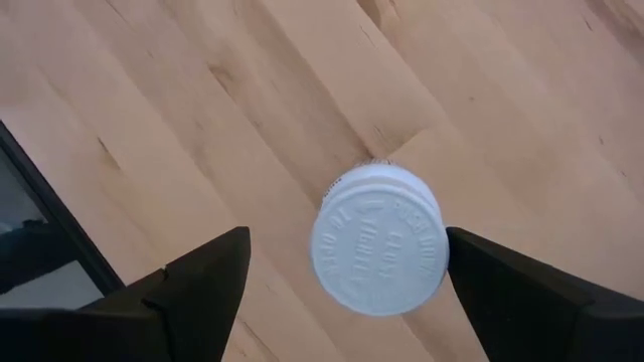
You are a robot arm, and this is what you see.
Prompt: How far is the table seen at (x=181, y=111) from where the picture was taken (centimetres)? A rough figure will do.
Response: 21cm.

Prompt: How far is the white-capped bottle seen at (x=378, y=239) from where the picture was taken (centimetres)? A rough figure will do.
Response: 10cm.

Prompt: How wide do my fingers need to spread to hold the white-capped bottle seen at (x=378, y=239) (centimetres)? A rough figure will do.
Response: 4cm.

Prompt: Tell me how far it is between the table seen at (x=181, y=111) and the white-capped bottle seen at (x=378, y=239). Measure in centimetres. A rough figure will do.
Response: 17cm.

